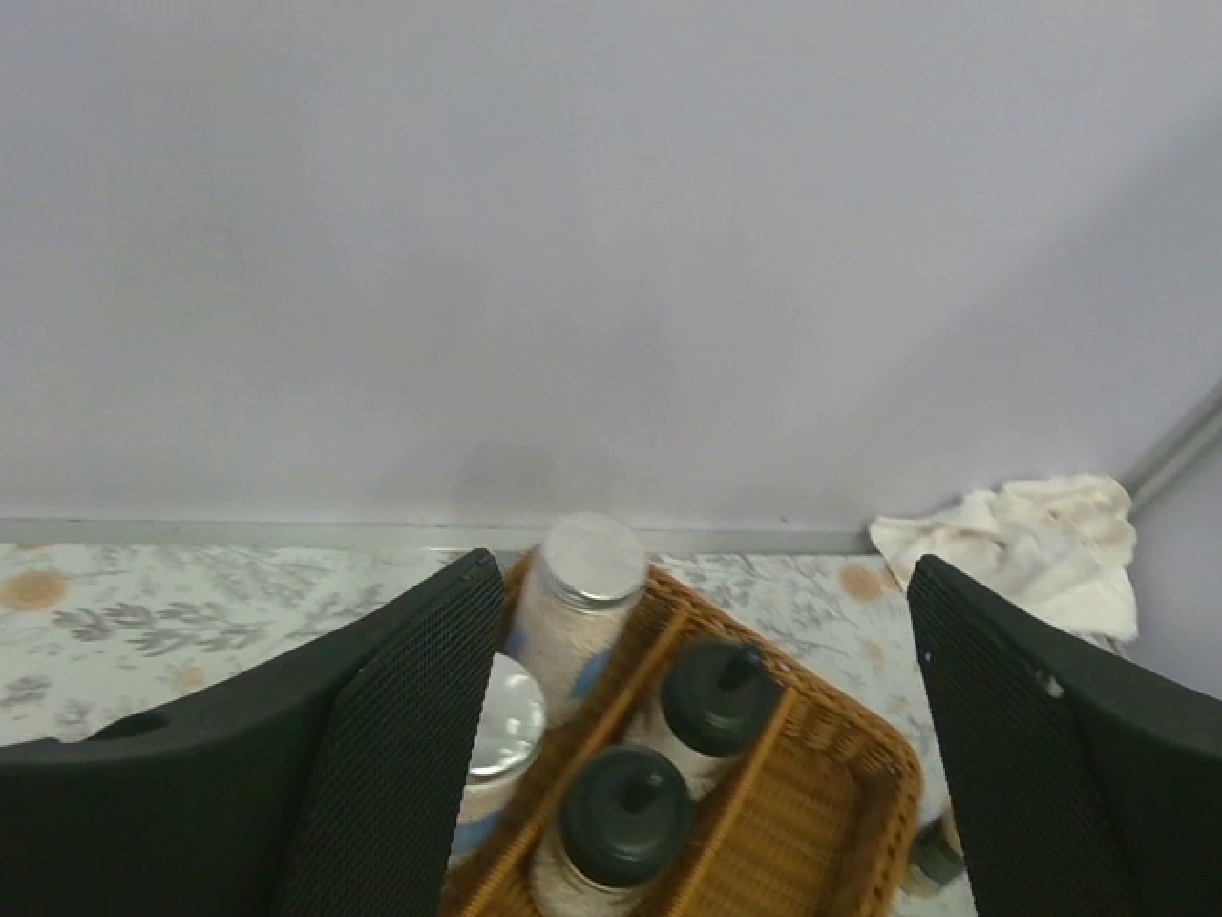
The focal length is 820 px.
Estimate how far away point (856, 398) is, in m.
0.627
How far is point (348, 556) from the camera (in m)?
0.557
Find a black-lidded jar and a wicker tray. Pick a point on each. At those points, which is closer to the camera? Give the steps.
Black-lidded jar: pixel (617, 835), depth: about 37.7 cm
Wicker tray: pixel (802, 830), depth: about 53.0 cm
Comparison: 37.7 < 53.0
Answer: black-lidded jar
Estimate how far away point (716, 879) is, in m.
0.491
